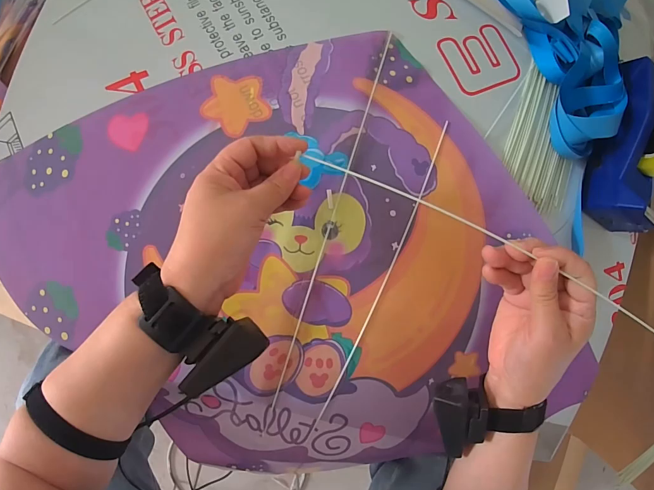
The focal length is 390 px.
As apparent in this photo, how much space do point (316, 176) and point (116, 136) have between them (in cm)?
19.5

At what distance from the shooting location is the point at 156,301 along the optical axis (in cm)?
23.0

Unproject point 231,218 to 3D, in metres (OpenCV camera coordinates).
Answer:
(-0.061, -0.018, 0.246)

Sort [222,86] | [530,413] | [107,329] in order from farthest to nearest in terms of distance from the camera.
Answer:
[222,86] > [530,413] > [107,329]

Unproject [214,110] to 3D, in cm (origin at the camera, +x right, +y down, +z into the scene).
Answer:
(-10.0, -12.7, 33.4)

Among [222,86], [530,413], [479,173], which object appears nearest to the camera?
[530,413]

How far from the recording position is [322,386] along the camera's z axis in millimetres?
363

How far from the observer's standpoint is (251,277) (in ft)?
1.148

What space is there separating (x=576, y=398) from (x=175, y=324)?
0.491 meters

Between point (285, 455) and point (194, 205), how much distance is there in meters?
0.284

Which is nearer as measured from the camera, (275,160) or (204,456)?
(275,160)

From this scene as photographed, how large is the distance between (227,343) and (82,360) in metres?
0.105

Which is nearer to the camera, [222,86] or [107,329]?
[107,329]

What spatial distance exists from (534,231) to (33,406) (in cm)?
47.0

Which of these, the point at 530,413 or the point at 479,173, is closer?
the point at 530,413

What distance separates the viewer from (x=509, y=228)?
1.192ft

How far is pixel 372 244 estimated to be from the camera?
1.189 ft

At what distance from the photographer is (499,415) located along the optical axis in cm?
26.4

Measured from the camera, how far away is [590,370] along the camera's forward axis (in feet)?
1.341

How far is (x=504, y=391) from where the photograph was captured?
264mm

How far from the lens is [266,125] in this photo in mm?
344

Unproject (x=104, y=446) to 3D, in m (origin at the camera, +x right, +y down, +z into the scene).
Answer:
(-0.166, 0.147, 0.227)

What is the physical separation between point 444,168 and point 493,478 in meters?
0.285
